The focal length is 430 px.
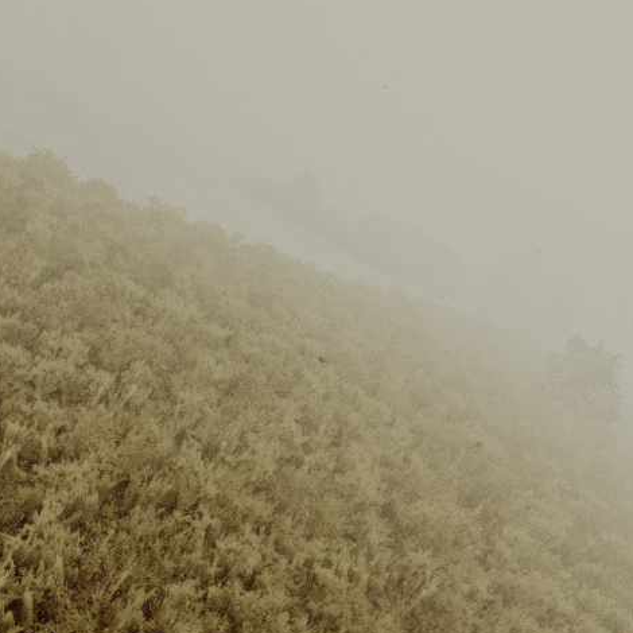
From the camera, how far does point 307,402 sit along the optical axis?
6.91 m

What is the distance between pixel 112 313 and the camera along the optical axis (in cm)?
618

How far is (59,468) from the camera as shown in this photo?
3.81 meters

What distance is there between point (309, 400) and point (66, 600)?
4.20 meters

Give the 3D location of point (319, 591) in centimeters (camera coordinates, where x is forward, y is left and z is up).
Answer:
(447, -3, -281)

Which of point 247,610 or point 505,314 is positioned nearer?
point 247,610

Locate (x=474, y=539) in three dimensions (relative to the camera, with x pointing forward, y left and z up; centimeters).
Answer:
(591, -214, -301)

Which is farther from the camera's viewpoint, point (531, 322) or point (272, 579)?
point (531, 322)

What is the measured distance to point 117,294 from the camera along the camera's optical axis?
7.09m

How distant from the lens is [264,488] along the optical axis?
17.3ft

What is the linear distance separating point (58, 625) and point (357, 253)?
25321 millimetres

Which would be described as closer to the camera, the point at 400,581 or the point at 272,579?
the point at 272,579

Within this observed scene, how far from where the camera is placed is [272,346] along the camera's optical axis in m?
7.87

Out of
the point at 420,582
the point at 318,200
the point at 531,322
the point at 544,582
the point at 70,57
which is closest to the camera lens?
the point at 420,582

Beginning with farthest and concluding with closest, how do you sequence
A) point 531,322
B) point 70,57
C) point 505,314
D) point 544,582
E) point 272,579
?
point 70,57 > point 531,322 > point 505,314 > point 544,582 > point 272,579

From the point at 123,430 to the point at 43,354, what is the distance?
1.66m

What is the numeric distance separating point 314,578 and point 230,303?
5393 millimetres

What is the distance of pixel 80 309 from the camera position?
6.12 meters

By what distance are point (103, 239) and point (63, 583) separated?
23.1ft

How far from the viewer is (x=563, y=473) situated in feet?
32.9

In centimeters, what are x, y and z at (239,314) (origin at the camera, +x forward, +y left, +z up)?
(907, 163, 5)

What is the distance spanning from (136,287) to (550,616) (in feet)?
25.1
